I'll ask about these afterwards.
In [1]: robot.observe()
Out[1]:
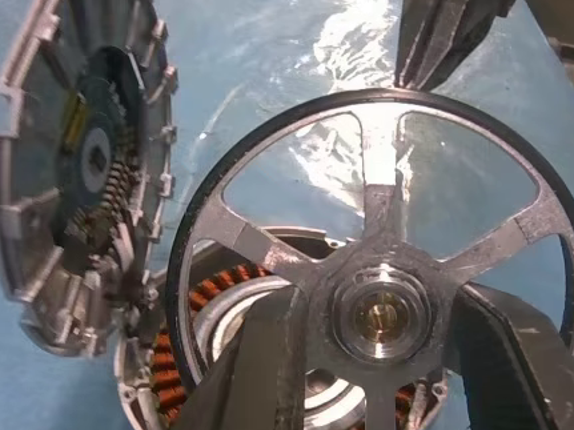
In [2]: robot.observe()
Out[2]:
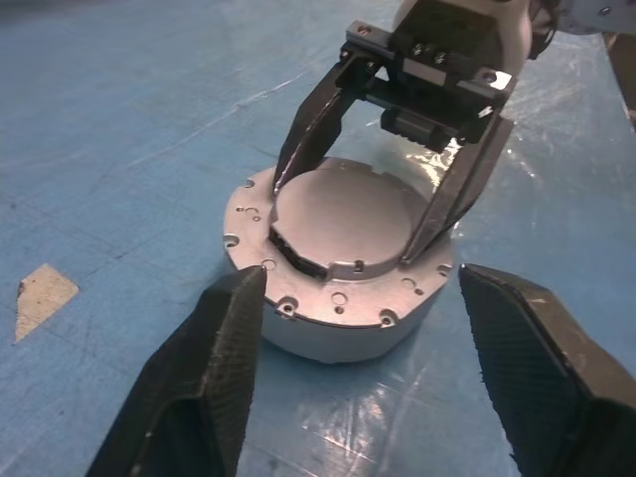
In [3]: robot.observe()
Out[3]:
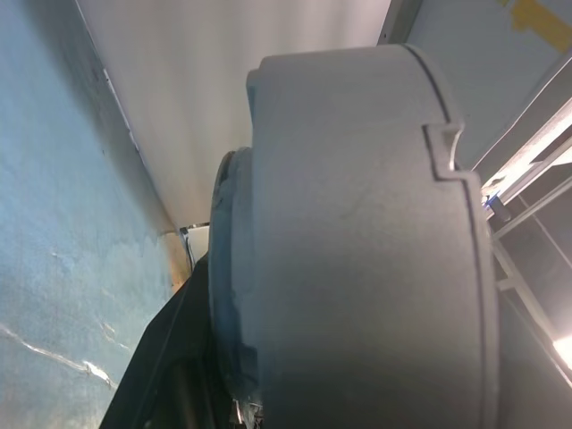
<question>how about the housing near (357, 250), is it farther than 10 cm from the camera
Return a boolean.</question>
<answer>False</answer>
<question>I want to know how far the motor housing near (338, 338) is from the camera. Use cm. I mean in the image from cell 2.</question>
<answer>13.6</answer>
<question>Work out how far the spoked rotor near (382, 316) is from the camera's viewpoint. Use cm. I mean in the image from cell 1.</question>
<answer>9.1</answer>
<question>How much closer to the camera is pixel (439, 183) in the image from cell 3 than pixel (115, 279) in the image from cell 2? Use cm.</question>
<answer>11.2</answer>
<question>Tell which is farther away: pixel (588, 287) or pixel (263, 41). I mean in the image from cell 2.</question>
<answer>pixel (263, 41)</answer>
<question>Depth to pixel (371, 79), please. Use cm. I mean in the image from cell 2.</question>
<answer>18.0</answer>
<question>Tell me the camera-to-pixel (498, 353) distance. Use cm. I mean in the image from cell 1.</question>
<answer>7.0</answer>
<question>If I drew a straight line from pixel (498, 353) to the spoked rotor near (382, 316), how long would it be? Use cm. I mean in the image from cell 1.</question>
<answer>2.4</answer>
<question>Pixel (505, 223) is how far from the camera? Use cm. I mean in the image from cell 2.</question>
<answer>23.7</answer>
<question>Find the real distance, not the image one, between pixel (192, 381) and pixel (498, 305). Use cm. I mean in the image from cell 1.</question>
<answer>6.0</answer>
